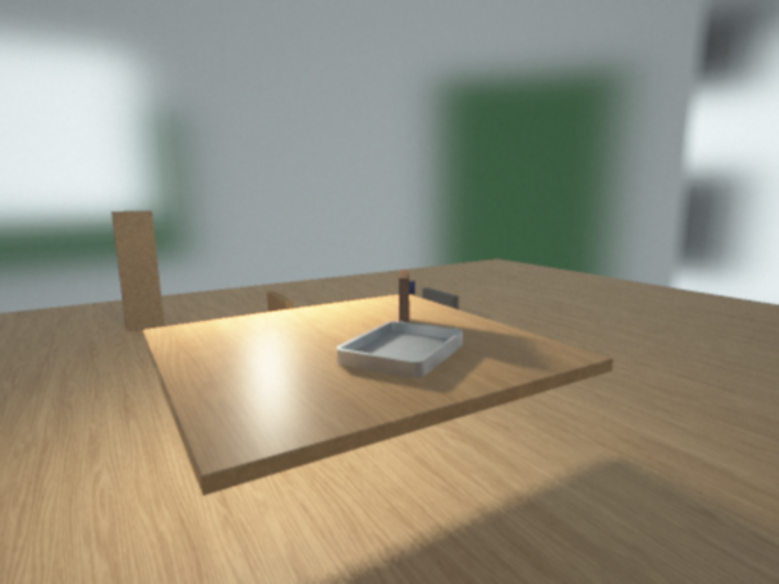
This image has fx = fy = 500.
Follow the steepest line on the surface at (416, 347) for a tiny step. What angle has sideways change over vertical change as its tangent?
89 deg
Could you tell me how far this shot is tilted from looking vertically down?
78 deg
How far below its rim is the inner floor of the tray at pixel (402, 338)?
2.5 centimetres
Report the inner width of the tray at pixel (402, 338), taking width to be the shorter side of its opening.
18.6 centimetres
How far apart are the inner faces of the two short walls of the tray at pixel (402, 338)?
24.2 centimetres
